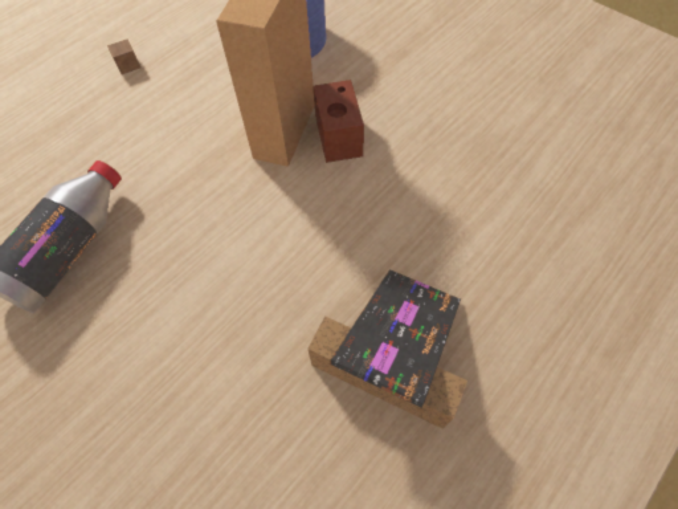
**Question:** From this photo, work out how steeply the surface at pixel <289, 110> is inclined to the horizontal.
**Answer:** 90°.

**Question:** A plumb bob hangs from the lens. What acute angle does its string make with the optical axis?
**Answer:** 29°.

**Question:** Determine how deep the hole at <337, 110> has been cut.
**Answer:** 0.4 inches.

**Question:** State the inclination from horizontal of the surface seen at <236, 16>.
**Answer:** 2°.

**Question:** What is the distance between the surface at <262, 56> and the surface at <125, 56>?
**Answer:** 11.1 inches.

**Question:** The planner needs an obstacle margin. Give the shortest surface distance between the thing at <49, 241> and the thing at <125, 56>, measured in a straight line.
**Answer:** 6.7 inches.

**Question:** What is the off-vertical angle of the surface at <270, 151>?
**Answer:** 0°.

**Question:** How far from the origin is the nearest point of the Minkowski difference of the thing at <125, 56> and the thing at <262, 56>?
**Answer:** 7.5 inches.

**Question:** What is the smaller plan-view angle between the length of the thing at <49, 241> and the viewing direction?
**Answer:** 26°.

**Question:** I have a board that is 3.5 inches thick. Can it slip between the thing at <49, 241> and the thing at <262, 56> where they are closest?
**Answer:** Yes.

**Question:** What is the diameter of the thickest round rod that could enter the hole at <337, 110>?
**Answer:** 0.8 inches.

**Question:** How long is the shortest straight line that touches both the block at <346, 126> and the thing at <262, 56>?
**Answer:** 0.3 inches.

